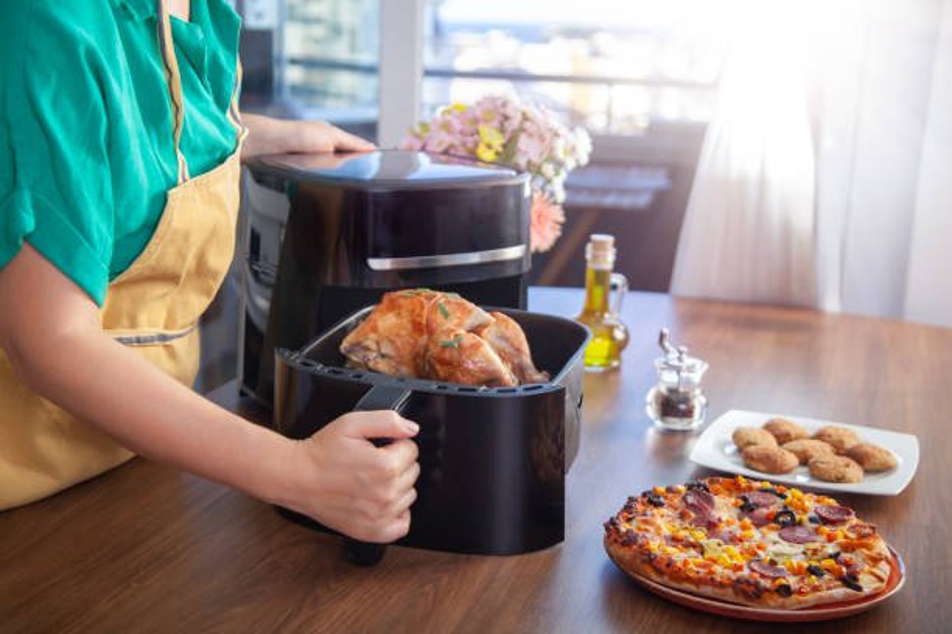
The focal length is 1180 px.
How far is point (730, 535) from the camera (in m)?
0.955
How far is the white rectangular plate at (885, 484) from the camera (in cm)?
122.9
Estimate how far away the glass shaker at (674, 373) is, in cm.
133.2
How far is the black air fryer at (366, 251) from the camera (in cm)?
124.8
